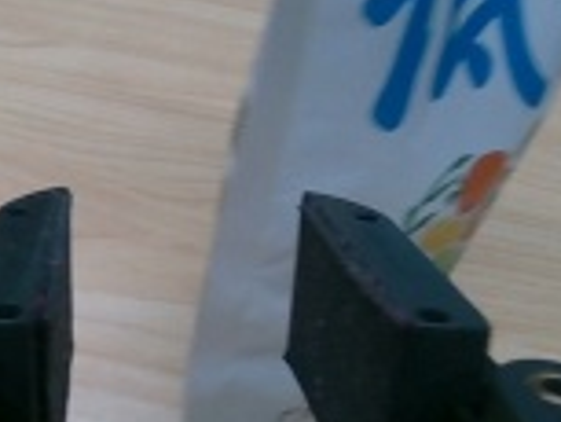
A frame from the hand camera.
**Question:** camera to the surface at (295, 188) distance pls
Give it in inches.
**Answer:** The depth is 5.5 in.

**Question:** How far is the surface at (155, 409) from the surface at (155, 255), in inches?
**Answer:** Just about 2.1 in.

**Question:** Need the farther of the surface at (416, 368) and the surface at (170, 119) from the camera.
**Answer:** The surface at (170, 119) lies farther out.

**Question:** Which is closest to the camera between the surface at (163, 284) and the surface at (518, 368)?
**Answer:** The surface at (518, 368) is the nearer one.

**Question:** Not the pixel distance, the real one: how far is the surface at (170, 119) from the surface at (518, 368), in inches?
**Answer:** That's roughly 8.4 in.

